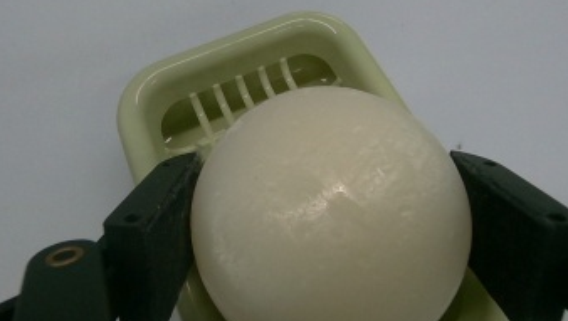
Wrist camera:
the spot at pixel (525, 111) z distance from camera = 15cm
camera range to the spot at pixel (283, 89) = 14cm
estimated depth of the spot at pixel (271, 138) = 8cm
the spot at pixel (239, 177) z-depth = 8cm
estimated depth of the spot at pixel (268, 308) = 7cm
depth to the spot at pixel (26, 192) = 14cm
